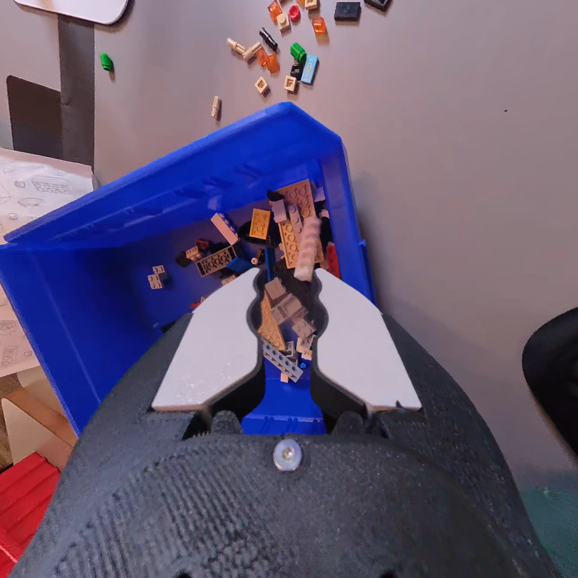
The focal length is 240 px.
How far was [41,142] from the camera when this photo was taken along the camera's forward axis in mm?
287

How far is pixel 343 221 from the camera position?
0.154 m

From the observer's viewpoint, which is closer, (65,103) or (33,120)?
(65,103)

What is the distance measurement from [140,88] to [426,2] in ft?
0.780

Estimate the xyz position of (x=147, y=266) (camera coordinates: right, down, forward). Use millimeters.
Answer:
(-165, -27, 284)

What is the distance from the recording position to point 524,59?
0.143m

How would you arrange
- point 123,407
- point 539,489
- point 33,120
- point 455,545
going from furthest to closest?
1. point 33,120
2. point 539,489
3. point 123,407
4. point 455,545

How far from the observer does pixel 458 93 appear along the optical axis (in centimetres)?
15.7

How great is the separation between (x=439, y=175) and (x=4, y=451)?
466.5 centimetres

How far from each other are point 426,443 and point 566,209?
0.197 m

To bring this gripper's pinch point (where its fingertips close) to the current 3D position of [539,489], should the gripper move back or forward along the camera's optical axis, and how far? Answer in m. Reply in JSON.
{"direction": "forward", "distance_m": 0.063}

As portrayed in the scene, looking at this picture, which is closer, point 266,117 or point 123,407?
point 123,407

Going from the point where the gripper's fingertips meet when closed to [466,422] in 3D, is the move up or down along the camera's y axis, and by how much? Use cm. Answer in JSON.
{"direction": "down", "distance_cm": 4.2}

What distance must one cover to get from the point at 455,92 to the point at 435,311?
151 millimetres

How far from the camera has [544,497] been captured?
0.207 metres

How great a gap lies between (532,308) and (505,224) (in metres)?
0.065

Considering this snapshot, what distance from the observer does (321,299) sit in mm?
103

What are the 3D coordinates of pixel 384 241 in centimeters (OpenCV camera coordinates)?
(7.7, -3.8, 19.6)

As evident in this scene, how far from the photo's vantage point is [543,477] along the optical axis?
204 millimetres

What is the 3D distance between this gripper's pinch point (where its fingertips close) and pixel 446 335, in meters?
0.149

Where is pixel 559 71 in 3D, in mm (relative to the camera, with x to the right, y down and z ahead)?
(156, -126, 140)

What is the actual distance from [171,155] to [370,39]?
6.24 inches

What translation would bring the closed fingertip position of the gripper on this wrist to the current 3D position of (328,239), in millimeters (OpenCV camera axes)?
(34, -33, 60)

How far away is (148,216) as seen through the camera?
0.662 feet

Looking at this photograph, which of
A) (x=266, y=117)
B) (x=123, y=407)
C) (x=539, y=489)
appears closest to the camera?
(x=123, y=407)

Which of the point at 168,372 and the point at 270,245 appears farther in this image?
the point at 270,245

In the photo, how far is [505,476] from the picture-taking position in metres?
0.050
